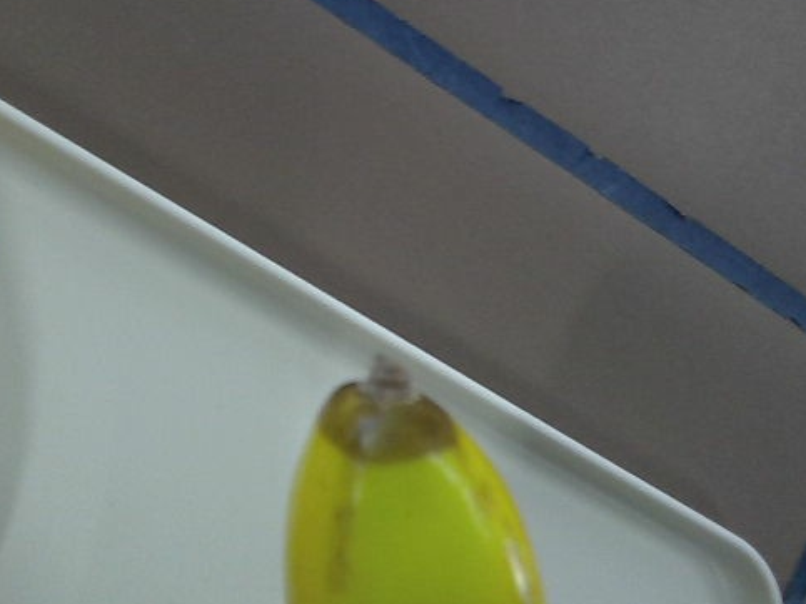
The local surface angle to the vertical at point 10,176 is 89°.
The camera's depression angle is 73°.
